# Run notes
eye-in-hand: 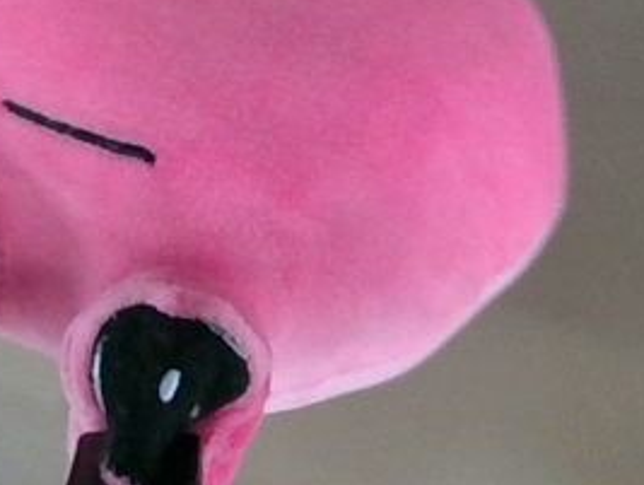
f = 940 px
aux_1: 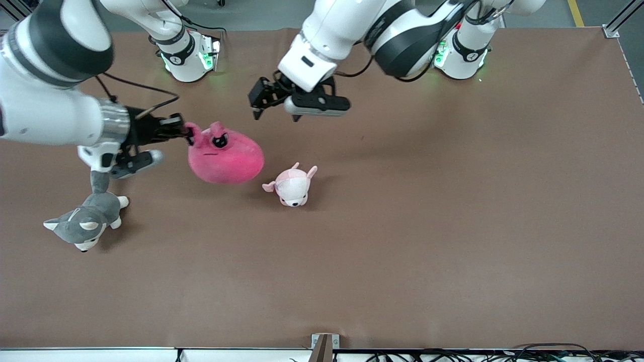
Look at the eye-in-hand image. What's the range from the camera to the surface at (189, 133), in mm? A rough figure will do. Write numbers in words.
One hundred ninety-three millimetres.
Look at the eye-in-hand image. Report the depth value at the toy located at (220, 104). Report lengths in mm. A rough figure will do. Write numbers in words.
One hundred ninety-four millimetres.
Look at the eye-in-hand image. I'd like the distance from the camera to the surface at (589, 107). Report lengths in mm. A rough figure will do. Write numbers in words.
Four hundred eighty millimetres.
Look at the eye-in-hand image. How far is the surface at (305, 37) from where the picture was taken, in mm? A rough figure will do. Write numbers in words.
One hundred ninety-nine millimetres.
